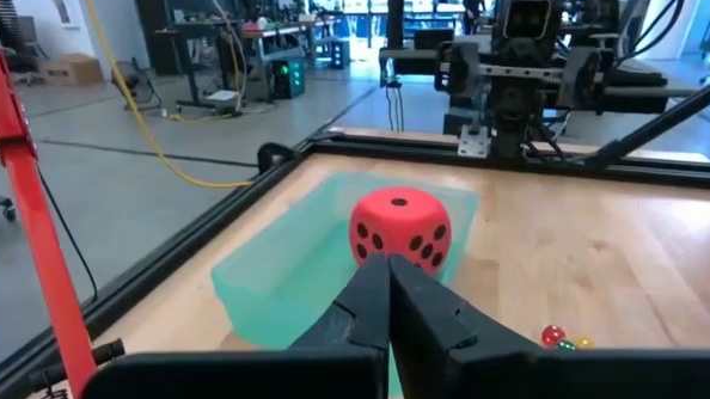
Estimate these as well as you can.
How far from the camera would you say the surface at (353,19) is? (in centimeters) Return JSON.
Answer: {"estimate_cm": 489.0}
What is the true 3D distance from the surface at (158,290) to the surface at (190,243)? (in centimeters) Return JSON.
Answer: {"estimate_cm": 7.3}
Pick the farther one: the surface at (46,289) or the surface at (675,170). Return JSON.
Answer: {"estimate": "surface at (675,170)"}
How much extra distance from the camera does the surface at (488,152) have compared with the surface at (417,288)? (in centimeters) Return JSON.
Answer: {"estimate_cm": 61.8}
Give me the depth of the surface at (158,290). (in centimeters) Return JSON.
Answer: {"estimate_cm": 41.0}
